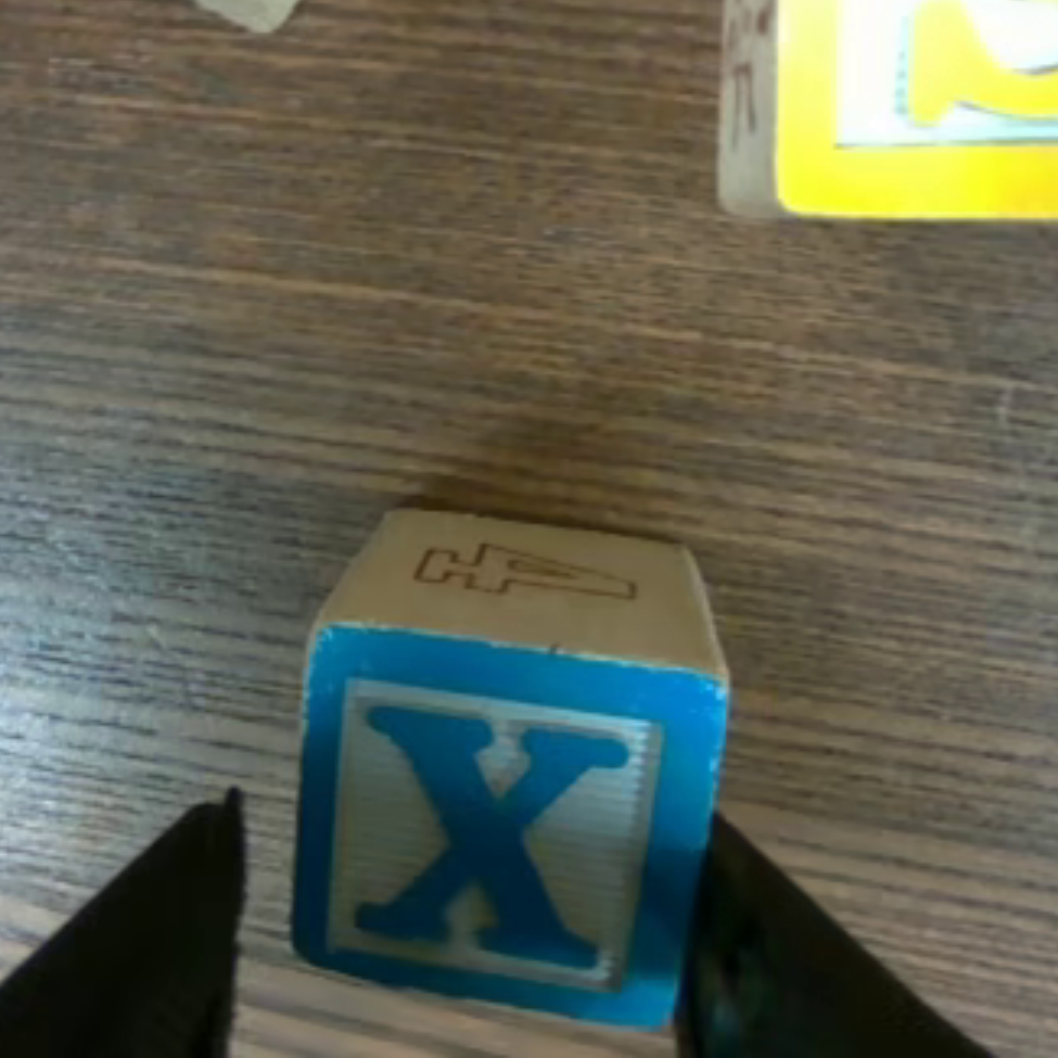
How wide is the blue-faced cube near [512, 747] where the fingers would close on it?
Width-wise, the blue-faced cube near [512, 747] comes in at 3.1 centimetres.

What distance separates the blue-faced cube near [512, 747] from the camera?
The depth at the blue-faced cube near [512, 747] is 7.8 centimetres.

